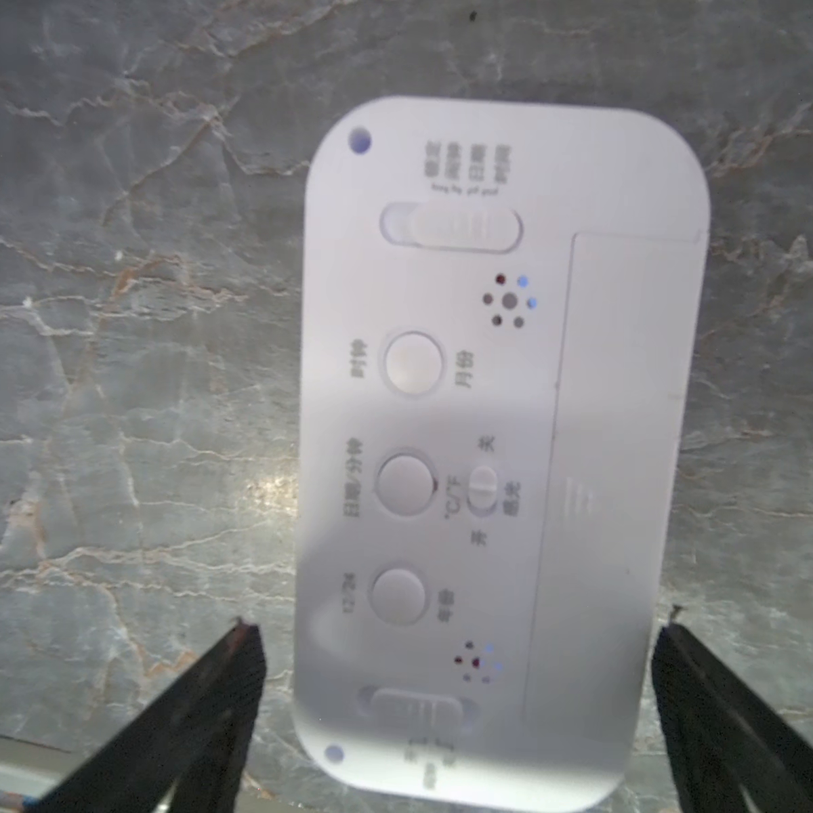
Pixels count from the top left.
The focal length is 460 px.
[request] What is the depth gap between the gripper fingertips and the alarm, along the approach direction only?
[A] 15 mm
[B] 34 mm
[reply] [A] 15 mm
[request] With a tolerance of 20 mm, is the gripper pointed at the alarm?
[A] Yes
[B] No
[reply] [B] No
